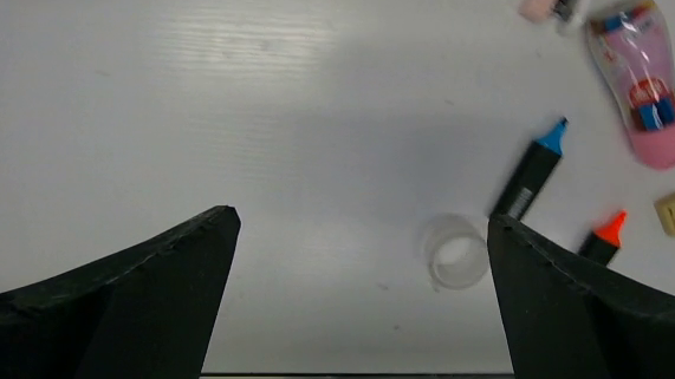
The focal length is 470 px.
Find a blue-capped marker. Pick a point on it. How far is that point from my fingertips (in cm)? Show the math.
Where the fingertips would meet: at (359, 220), depth ≈ 14.9 cm
Blue-capped marker: at (542, 157), depth ≈ 35.9 cm
Forward = object depth - fingertip depth = 35.9 - 14.9 = 21.0 cm
Right of the fingertips ≈ 13.3 cm
Down from the fingertips ≈ -2.5 cm
Total distance = √(forward² + right² + down²) = √(21.0² + 13.3² + (-2.5)²) = 25.0 cm
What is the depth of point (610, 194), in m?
0.386
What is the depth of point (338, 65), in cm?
34.4
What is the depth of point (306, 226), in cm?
37.0
